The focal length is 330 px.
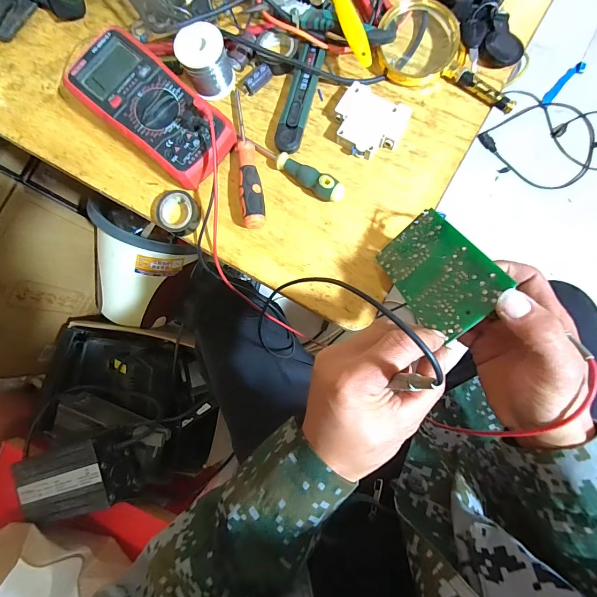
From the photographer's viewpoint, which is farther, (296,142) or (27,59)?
(27,59)

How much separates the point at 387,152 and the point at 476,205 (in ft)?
2.202

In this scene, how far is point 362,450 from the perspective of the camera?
8.74 inches

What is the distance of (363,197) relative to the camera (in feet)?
1.199

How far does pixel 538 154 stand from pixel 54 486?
1.309m

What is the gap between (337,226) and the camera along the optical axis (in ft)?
1.193

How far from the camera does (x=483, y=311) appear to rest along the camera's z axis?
23.7 centimetres

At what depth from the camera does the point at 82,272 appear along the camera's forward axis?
0.765m

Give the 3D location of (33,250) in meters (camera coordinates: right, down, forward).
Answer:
(-0.509, -0.092, 0.632)

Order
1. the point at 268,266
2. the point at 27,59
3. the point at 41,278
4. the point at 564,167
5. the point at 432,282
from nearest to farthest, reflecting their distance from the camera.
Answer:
the point at 432,282, the point at 268,266, the point at 27,59, the point at 41,278, the point at 564,167

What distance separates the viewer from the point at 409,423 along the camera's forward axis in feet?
0.740

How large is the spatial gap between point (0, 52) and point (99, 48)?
199 mm

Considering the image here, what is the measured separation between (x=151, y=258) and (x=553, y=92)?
3.744ft

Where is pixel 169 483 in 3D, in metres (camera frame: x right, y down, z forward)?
(-0.256, 0.367, 0.651)

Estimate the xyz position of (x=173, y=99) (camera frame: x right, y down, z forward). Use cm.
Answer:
(-13.4, -21.2, 35.1)

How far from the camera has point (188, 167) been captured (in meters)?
0.349

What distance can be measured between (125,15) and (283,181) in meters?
0.311

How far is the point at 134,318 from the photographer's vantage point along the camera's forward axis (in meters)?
0.776

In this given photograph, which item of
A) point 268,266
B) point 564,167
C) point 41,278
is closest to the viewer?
point 268,266

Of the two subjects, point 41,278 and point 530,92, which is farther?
point 530,92

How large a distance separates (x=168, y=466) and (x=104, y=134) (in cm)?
59.2

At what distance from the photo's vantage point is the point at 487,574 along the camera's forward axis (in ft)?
0.754
